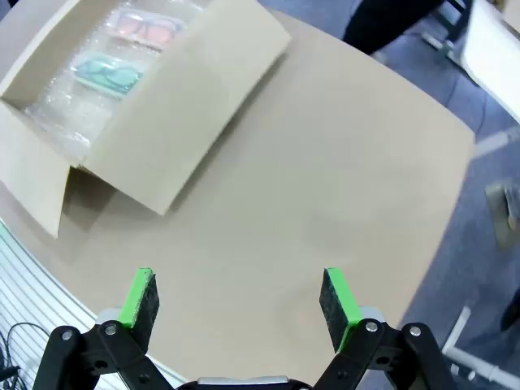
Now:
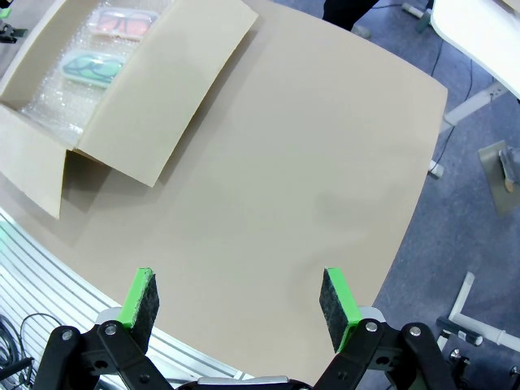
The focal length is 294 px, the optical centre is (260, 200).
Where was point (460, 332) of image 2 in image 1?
[453, 366]
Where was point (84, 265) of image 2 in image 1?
[81, 287]
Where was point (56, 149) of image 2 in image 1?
[59, 163]
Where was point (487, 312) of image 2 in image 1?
[480, 347]
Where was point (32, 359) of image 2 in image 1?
[18, 368]
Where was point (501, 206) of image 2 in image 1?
[503, 243]
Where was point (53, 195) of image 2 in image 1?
[52, 209]
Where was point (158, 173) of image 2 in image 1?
[169, 200]
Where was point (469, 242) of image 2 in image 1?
[468, 278]
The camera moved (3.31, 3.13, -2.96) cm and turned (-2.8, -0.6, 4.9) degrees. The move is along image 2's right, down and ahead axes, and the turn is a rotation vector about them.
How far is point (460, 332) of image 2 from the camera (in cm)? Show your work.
Same point in image 1: (453, 366)
Lens distortion: too large to triangulate
Estimated depth ~ 100.6 cm
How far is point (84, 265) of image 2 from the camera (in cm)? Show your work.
Same point in image 1: (81, 287)
Lens distortion: too large to triangulate
Estimated depth ~ 42.4 cm
